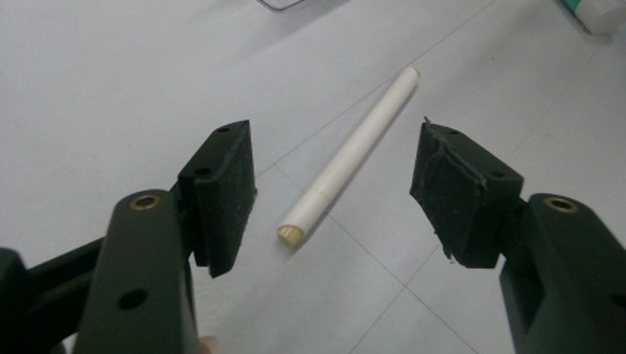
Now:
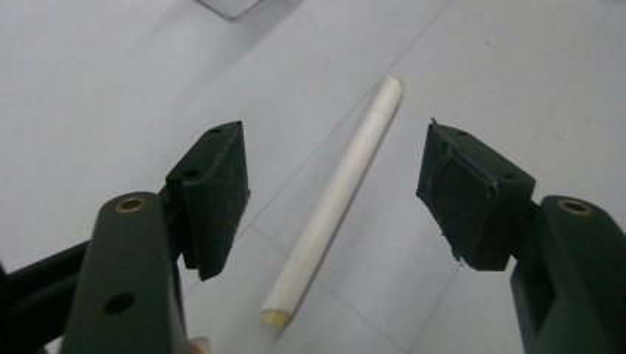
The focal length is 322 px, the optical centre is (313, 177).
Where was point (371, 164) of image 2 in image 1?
[385, 133]
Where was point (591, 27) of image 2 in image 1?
[580, 60]
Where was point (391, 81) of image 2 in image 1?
[410, 70]
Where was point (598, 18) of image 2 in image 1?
[586, 54]
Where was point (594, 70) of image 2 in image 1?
[581, 91]
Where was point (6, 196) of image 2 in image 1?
[58, 113]
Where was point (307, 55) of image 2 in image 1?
[338, 45]
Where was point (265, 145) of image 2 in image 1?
[294, 106]
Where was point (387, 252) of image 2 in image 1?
[394, 203]
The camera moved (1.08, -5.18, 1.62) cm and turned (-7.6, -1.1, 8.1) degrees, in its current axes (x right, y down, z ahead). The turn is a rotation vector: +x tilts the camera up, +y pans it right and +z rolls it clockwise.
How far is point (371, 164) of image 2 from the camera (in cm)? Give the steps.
Match in image 1: (385, 133)
Lens distortion: small
Without the rotation = (385, 133) rotated by (7.6, 1.1, -8.1) degrees = (384, 78)
Disparity in y = 78 - 164 = -86 px
Pixels from centre = 78 - 177 = -99 px
Depth = (focal length * move down - pixels from centre * move ahead) / disparity = (322 * (-5.18) - (-99) * 1.62) / (-86) = (-1667.96 - (-160.38)) / (-86) = -1507.58 / (-86) = 17.5 cm
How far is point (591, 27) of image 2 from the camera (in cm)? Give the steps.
Match in image 1: (580, 60)
Lens distortion: small
Without the rotation = (580, 60) rotated by (7.6, 1.1, -8.1) degrees = (586, -35)
Disparity in y = -35 - 27 = -62 px
Pixels from centre = -35 - 177 = -212 px
Depth = (focal length * move down - pixels from centre * move ahead) / disparity = (322 * (-5.18) - (-212) * 1.62) / (-62) = (-1667.96 - (-343.44)) / (-62) = -1324.52 / (-62) = 21.4 cm
